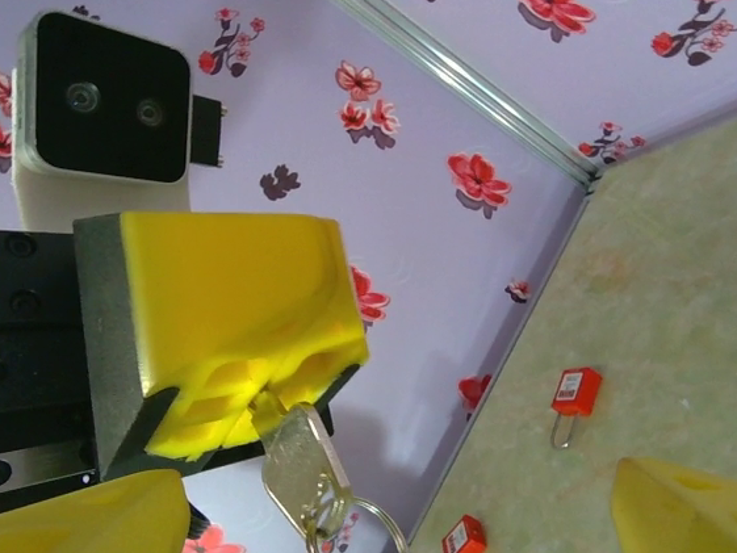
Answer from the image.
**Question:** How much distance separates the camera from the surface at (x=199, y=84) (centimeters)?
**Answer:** ~73.7 centimeters

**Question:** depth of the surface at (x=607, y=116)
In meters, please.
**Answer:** ~0.722 meters

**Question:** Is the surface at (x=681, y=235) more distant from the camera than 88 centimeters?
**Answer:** no

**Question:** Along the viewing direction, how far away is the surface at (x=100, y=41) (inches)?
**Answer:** ~5.8 inches

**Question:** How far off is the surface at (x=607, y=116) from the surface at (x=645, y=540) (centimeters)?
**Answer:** ~75.8 centimeters

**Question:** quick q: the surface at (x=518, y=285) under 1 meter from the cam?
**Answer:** yes

